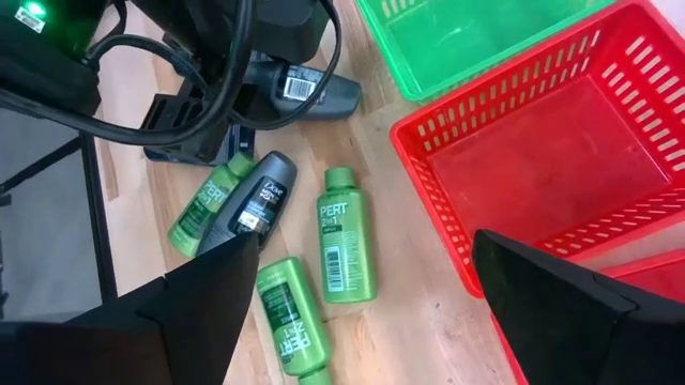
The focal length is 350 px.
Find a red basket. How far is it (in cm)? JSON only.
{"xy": [535, 150], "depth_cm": 23.8}
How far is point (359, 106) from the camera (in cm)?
28.8
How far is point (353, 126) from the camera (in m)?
0.29
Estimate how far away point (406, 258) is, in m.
0.26
